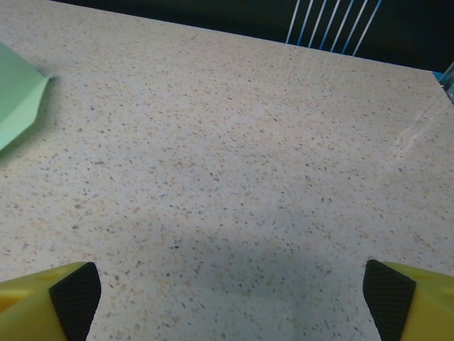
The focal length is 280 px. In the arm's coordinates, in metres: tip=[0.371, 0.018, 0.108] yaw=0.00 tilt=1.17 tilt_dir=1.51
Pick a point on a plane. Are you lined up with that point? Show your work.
Plane: pixel (18, 103)
Going straight down, the gripper lands at: (210, 335)
Offset right in the image ≈ -0.195 m
Offset up in the image ≈ 0.192 m
Image right, in the arm's axes = (cos(yaw), sin(yaw)) = (cos(0.00), sin(0.00)) = (1.000, 0.000)
Image up, in the arm's axes = (-sin(yaw), cos(yaw)) = (0.000, 1.000)
Move = offset right * image right + offset up * image up = -0.195 * (1.000, 0.000) + 0.192 * (0.000, 1.000) = (-0.195, 0.192) m
Target = tip + move = (0.371, 0.018) + (-0.195, 0.192) = (0.176, 0.210) m
Length of the move = sqrt((-0.195)^2 + 0.192^2) = 0.274 m
Lined up (within 0.02 m)? 0.274 >= 0.02, so no
